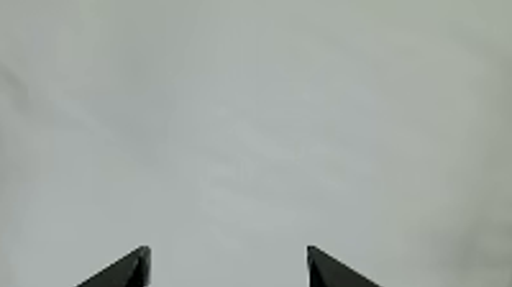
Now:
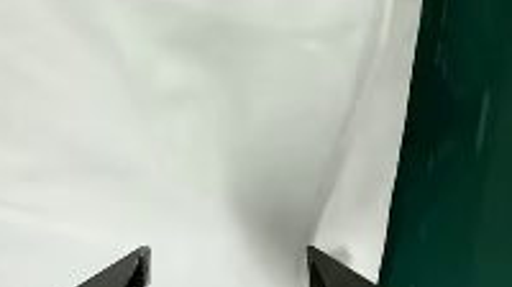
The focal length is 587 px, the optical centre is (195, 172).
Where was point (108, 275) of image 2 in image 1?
on the gripper
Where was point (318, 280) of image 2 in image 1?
on the gripper
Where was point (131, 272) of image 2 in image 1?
on the gripper
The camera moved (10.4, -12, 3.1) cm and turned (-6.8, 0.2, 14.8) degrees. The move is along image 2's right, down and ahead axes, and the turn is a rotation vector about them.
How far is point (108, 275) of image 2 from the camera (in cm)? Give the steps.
Match in image 1: it moves with the camera, so can't triangulate
Estimated depth ≈ 14.5 cm
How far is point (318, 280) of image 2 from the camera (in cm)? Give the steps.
Match in image 1: it moves with the camera, so can't triangulate
Estimated depth ≈ 14.6 cm
